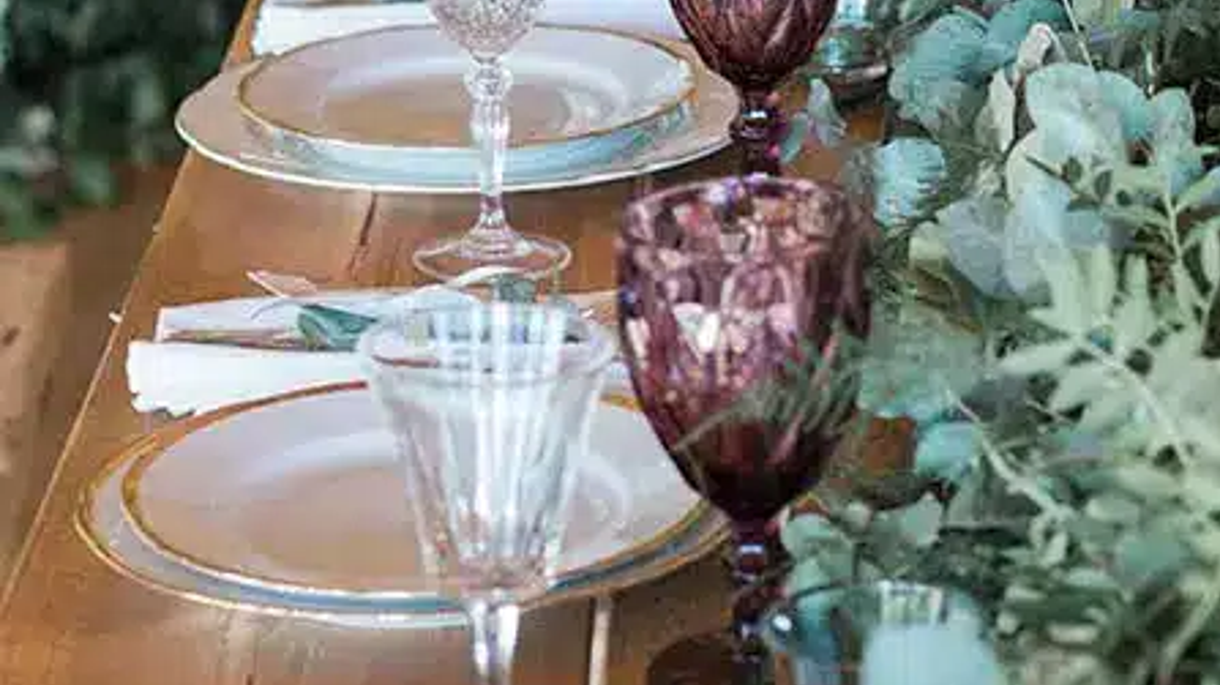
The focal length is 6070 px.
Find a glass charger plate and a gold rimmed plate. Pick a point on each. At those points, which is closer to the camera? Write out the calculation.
Glass charger plate: at (391, 178), depth ≈ 342.9 cm
Gold rimmed plate: at (358, 514), depth ≈ 295.1 cm
Depths: 295.1 < 342.9
Closer: gold rimmed plate
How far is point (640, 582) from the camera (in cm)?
286.2
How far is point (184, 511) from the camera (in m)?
2.932
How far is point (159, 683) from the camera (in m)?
2.766
